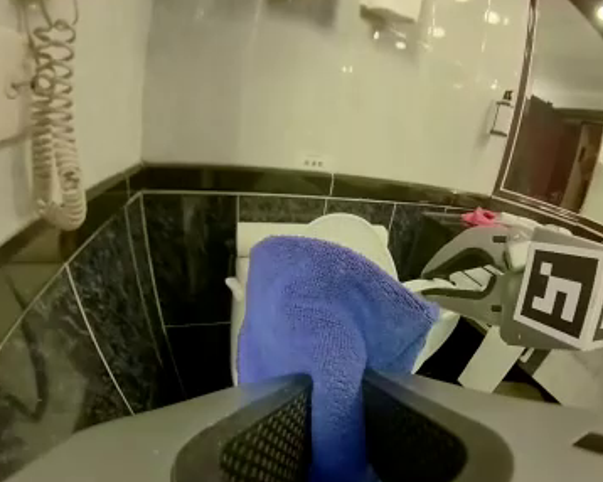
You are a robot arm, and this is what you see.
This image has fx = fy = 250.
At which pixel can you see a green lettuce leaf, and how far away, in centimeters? I can't spot any green lettuce leaf.
